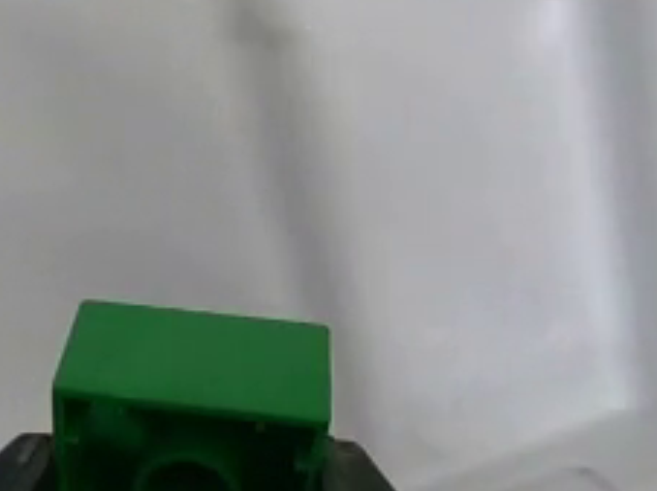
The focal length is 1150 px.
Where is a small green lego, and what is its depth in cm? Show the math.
Location: (190, 451)
Edges: (56, 440), (322, 468)
Span in the image = sqrt((322 - 56)**2 + (468 - 440)**2) = 267 px
Real span ~ 3.2 cm
Depth = focal length * real span / span in the image = 1150 * 3.2 / 267 = 13.8 cm
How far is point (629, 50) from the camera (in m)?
0.272
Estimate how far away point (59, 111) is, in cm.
24.8
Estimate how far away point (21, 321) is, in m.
0.262
